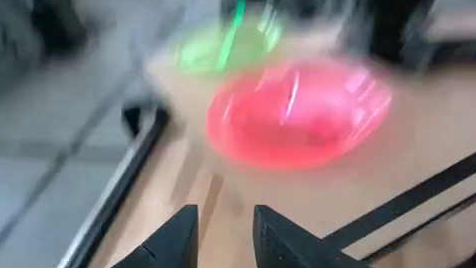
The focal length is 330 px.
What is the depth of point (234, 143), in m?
0.30
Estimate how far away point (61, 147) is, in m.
2.20
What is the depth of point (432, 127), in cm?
44.9
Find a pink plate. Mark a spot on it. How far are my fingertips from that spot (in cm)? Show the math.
Where the fingertips would meet: pixel (229, 220), depth ≈ 11.0 cm
Pink plate: pixel (298, 115), depth ≈ 30.5 cm
Forward = object depth − fingertip depth = 30.5 − 11.0 = 19.5 cm
Right of the fingertips ≈ 8.3 cm
Down from the fingertips ≈ -6.4 cm
Straight-line distance = √(forward² + right² + down²) = √(19.5² + 8.3² + (-6.4)²) = 22.1 cm
